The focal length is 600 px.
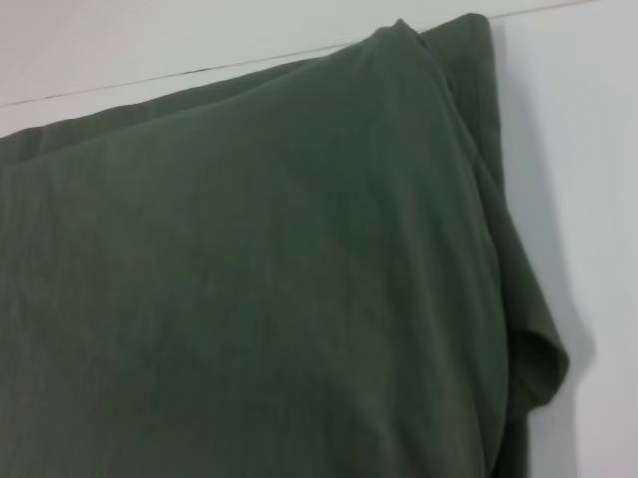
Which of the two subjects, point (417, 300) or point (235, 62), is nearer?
point (417, 300)

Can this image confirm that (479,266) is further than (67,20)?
No

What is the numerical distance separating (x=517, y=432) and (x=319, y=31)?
0.235m

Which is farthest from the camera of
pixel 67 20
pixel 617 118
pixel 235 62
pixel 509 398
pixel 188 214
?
pixel 67 20

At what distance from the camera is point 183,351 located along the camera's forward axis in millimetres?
257

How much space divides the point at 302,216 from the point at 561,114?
11.9 centimetres

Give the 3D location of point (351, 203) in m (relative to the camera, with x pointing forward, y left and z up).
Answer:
(0.262, -0.012, 0.017)

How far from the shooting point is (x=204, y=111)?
33.2cm

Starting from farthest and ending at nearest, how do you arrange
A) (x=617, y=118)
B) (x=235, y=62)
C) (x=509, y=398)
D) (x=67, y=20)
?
(x=67, y=20) > (x=235, y=62) > (x=617, y=118) > (x=509, y=398)

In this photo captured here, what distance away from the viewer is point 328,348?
9.16 inches

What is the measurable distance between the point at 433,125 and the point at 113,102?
0.210m

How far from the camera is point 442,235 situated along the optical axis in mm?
236

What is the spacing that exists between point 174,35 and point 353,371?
0.262 meters

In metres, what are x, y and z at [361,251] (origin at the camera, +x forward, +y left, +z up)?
(0.249, -0.015, -0.004)

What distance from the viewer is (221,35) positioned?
0.366 metres

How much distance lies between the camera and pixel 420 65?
275 mm

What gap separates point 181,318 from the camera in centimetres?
26.6

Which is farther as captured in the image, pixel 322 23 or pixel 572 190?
pixel 322 23

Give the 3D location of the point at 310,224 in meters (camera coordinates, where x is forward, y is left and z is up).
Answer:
(0.265, 0.006, 0.008)

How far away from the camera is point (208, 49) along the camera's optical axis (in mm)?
364

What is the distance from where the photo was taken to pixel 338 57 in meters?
0.304

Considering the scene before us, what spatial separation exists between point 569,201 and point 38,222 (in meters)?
0.271
